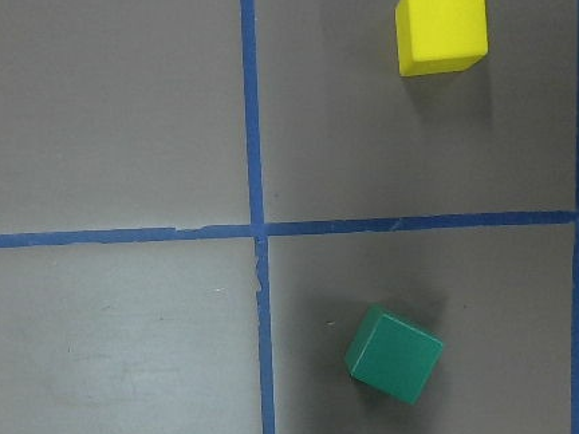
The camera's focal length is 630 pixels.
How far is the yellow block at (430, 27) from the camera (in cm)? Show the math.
Real size ≈ 6.1 cm
Edges: (396, 31), (487, 22)
Apparent size = √((487 − 396)² + (31 − 22)²) = 91 px
Depth = focal length × real size / apparent size = 630 × 6.1 / 91 = 42.2 cm
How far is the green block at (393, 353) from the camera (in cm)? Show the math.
Real size ≈ 5.6 cm
Edges: (375, 389), (410, 321)
Apparent size = √((410 − 375)² + (389 − 321)²) = 76 px
Depth = focal length × real size / apparent size = 630 × 5.6 / 76 = 46.4 cm
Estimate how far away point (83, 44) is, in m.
0.456
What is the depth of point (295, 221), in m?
0.477
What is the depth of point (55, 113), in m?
0.465
